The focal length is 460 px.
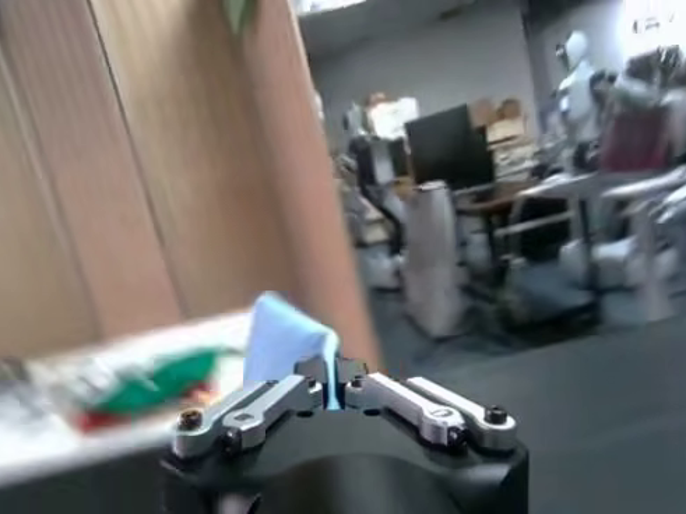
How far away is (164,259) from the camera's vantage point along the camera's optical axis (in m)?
1.67

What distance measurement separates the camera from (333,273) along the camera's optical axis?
5.407 feet

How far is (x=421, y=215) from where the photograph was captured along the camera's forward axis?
2.67 m

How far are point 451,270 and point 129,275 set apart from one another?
5.352 feet

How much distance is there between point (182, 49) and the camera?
164.9 centimetres

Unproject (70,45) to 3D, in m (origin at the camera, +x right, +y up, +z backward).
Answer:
(-0.968, 0.752, -1.556)

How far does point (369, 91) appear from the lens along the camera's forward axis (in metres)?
6.66

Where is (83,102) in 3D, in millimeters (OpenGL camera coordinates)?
(-949, 564, -1605)

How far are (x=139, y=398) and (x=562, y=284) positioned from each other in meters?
3.02

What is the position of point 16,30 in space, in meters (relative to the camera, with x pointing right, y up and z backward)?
(-1.225, 0.851, -1.625)

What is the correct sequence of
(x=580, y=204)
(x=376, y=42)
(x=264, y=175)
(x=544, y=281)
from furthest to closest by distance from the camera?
(x=376, y=42)
(x=544, y=281)
(x=580, y=204)
(x=264, y=175)

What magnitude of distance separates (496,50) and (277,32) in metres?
5.75

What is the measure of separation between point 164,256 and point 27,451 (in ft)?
3.44

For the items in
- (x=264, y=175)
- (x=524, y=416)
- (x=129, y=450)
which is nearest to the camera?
(x=524, y=416)

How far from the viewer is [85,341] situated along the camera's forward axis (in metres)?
1.89

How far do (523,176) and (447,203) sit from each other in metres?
1.14

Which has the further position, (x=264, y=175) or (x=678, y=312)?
(x=678, y=312)

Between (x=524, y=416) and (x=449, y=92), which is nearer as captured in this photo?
(x=524, y=416)

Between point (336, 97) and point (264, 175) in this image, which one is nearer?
point (264, 175)

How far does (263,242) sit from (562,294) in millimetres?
2034

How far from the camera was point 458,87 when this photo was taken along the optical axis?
647.0 centimetres

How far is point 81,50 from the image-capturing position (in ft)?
5.08

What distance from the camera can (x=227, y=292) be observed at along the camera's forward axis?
1796mm
